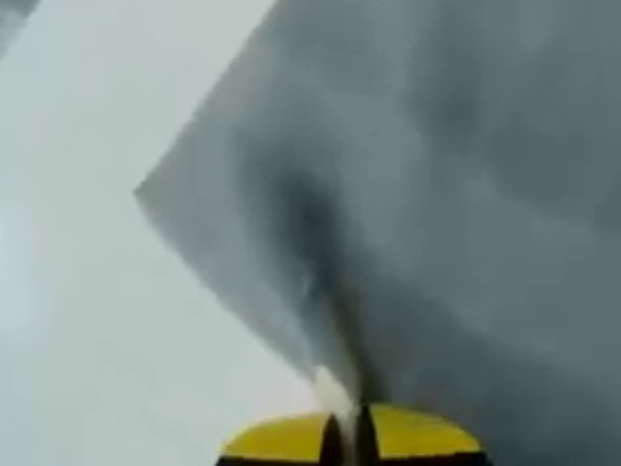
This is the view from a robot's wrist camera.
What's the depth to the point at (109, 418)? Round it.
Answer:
16 centimeters
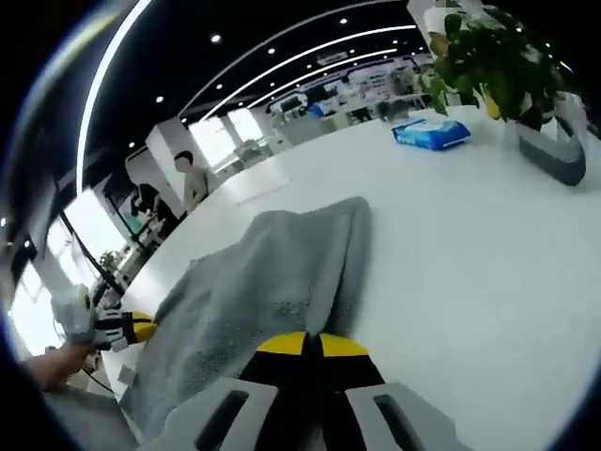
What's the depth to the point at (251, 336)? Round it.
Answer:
11 centimeters
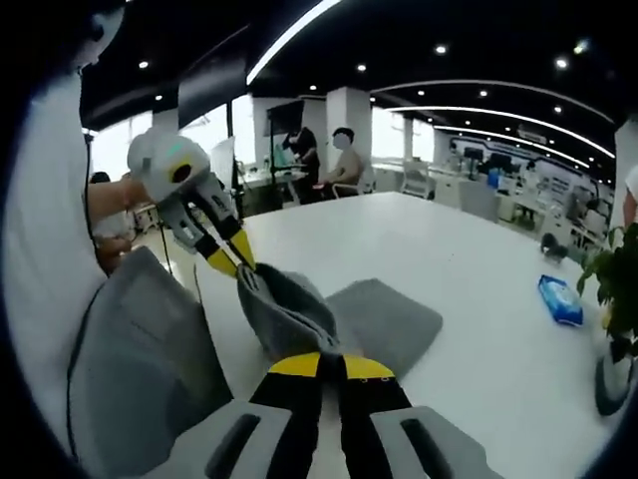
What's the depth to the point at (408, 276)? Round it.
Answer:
43 centimeters
